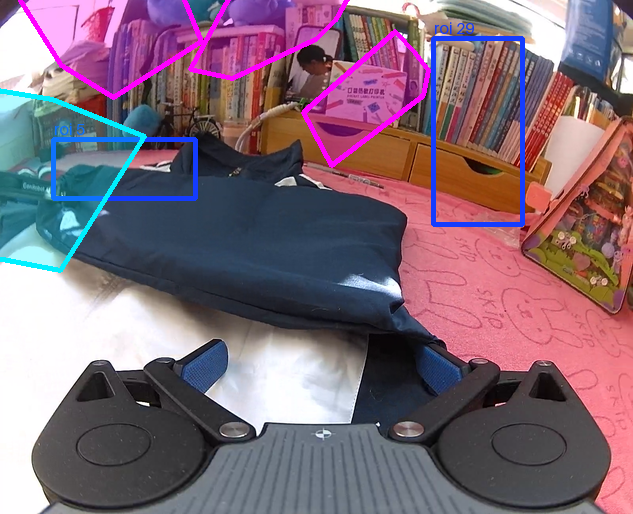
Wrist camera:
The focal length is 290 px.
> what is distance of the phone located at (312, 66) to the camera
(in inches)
approximately 16.3 in
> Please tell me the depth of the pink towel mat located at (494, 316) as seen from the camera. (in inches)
approximately 9.0 in
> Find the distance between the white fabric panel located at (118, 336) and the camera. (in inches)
approximately 5.5 in
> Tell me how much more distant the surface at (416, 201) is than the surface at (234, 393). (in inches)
approximately 10.4 in
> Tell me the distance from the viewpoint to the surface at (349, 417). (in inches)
approximately 5.2 in
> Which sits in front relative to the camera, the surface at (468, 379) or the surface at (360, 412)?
the surface at (468, 379)
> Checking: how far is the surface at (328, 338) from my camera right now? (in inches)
approximately 6.6 in
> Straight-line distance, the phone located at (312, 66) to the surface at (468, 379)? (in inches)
approximately 20.2 in
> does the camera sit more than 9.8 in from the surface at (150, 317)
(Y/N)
N
